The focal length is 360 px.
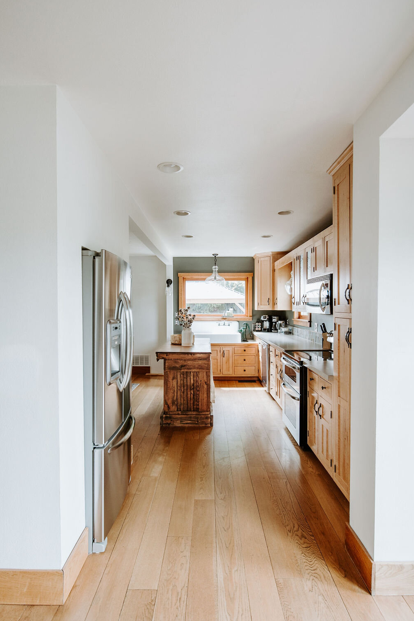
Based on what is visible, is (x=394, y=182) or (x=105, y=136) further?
(x=105, y=136)

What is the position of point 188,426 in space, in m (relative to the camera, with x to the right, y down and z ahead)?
(-0.22, 1.40, 4.37)

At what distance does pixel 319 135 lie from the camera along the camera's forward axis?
2178 mm

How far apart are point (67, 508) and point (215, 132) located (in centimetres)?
222

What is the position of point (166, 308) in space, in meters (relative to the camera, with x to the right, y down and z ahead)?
(-0.82, -0.04, 7.36)

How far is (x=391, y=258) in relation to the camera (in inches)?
70.0

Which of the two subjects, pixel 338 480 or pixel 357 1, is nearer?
pixel 357 1

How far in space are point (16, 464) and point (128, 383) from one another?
90cm

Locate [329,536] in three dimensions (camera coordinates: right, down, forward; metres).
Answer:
(0.76, 1.40, 2.23)

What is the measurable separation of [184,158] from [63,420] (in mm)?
1855

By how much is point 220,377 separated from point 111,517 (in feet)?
15.7

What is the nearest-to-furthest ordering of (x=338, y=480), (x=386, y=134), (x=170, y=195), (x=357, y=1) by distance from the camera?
(x=357, y=1) < (x=386, y=134) < (x=338, y=480) < (x=170, y=195)

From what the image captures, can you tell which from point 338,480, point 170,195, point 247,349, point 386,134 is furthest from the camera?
point 247,349

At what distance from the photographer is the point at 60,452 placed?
1.75 meters

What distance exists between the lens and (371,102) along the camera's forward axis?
182cm

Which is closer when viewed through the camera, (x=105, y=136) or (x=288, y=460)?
(x=105, y=136)

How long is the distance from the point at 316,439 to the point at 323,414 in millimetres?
370

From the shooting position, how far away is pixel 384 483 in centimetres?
180

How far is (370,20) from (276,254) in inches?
210

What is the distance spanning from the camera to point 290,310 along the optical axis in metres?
6.11

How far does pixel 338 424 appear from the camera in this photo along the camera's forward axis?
2.59m

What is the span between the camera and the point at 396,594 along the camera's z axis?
178 cm

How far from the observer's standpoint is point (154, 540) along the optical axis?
221 cm
